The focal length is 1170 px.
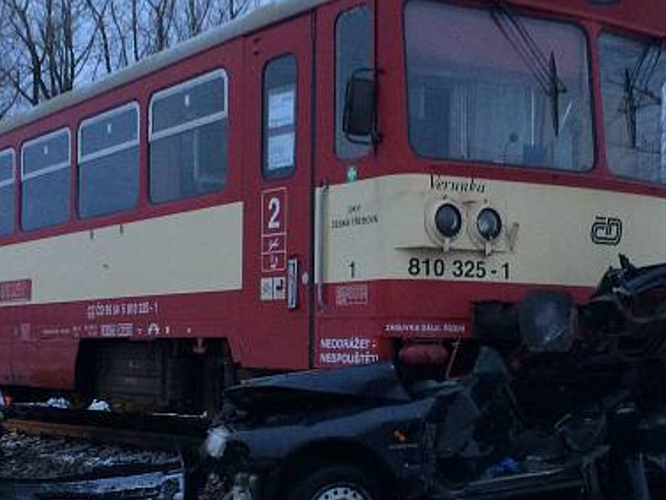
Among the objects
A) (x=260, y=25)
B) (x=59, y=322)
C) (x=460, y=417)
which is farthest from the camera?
(x=59, y=322)

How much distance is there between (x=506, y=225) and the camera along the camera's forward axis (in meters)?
6.92

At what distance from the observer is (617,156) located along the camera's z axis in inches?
295

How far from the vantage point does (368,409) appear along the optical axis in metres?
6.49

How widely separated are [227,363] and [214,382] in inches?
29.8

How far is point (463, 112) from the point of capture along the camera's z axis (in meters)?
6.95

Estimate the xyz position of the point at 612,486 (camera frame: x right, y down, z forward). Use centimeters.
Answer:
(173, 147, 711)

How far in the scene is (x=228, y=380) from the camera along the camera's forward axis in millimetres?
8564

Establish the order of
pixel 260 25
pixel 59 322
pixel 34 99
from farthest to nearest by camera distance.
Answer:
1. pixel 34 99
2. pixel 59 322
3. pixel 260 25

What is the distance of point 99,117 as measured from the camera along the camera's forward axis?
34.8ft

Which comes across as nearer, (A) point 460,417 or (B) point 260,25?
(A) point 460,417

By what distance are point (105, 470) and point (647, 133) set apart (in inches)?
173

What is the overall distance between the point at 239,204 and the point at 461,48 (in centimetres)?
203

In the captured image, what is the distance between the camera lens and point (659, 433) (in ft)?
22.4

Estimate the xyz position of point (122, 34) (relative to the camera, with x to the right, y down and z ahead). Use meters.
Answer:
(-6.98, -7.17, 39.92)

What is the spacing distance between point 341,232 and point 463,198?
79 cm

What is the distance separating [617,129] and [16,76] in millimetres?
36557

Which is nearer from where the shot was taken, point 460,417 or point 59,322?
point 460,417

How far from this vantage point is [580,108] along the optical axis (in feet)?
24.2

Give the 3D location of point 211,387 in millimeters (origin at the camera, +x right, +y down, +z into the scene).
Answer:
(-966, 1098, 9339)

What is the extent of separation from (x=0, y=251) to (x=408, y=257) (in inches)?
282

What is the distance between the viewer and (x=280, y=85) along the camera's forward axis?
787cm

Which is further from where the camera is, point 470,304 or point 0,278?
point 0,278
